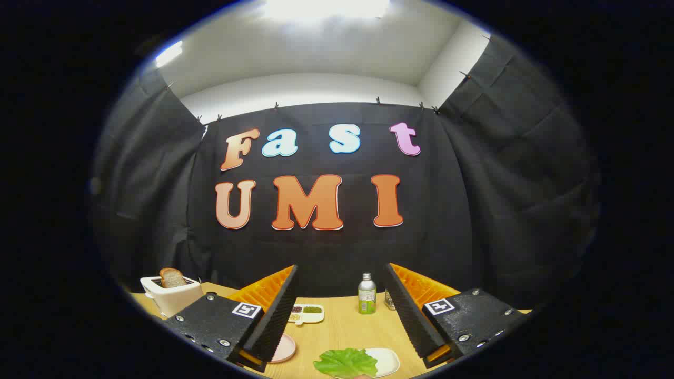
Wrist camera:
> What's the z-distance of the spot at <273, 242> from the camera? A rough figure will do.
Maybe 32 in.
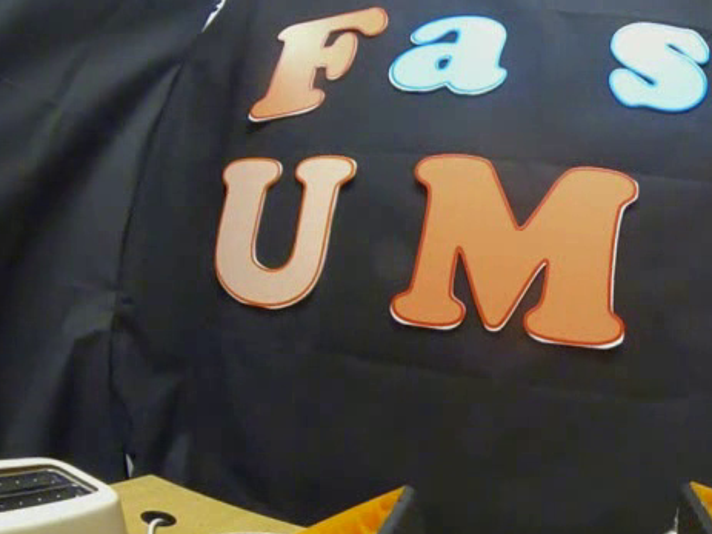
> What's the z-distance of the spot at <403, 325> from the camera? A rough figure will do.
Maybe 32 in.
